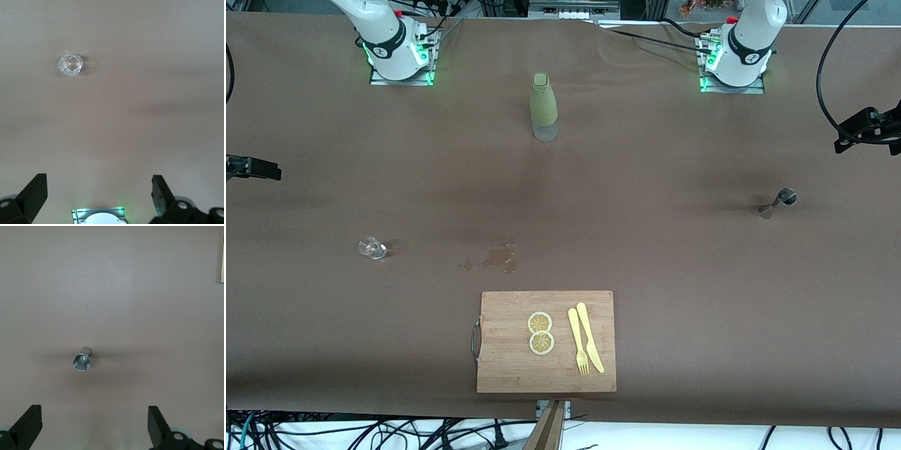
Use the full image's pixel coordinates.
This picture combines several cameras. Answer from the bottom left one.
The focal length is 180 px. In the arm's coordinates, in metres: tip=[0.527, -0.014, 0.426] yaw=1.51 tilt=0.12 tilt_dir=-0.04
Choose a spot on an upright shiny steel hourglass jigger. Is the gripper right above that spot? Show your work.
Upright shiny steel hourglass jigger: at (81, 360)
Spot straight below the gripper: (103, 332)
Offset right in the picture ≈ -0.061 m
Offset up in the picture ≈ -0.064 m
Picture right, in the arm's axes = (cos(yaw), sin(yaw)) = (cos(1.51), sin(1.51)) = (0.061, 0.998)
Picture up, in the arm's axes = (-sin(yaw), cos(yaw)) = (-0.998, 0.061)
Move = offset right × picture right + offset up × picture up = -0.061 × (0.061, 0.998) + (-0.064) × (-0.998, 0.061) = (0.060, -0.065) m
Target = tip + move = (0.527, -0.014) + (0.060, -0.065) = (0.587, -0.079) m
Distance to move = √(0.060² + (-0.065)²) = 0.088 m
Lined up (within 0.02 m)? 0.088 ≥ 0.02, so no
